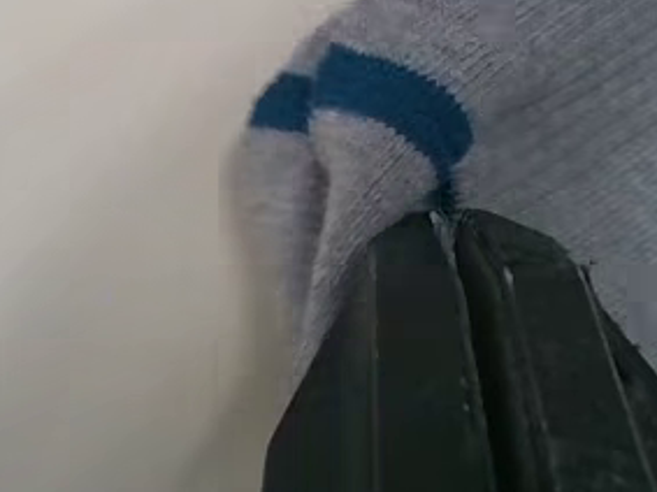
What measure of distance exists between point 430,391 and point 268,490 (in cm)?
1.3

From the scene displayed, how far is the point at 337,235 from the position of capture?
88 millimetres

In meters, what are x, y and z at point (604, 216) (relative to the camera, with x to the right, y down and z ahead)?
(0.031, -0.003, 0.103)

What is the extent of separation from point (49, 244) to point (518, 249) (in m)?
0.062

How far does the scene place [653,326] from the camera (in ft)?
0.334

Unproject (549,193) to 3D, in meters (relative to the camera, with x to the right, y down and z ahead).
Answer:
(0.025, -0.006, 0.101)

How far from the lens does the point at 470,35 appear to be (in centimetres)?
9.9

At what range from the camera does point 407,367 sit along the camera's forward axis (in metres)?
0.066

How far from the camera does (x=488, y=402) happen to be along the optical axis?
68mm

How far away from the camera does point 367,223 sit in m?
0.087

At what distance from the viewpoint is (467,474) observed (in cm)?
6.0

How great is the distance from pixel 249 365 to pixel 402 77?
0.129 ft

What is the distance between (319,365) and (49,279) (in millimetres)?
57

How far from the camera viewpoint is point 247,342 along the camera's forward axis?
110mm

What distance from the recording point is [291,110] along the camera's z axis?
0.352ft

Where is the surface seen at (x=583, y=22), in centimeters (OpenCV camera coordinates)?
(3.0, -2.6, 10.5)
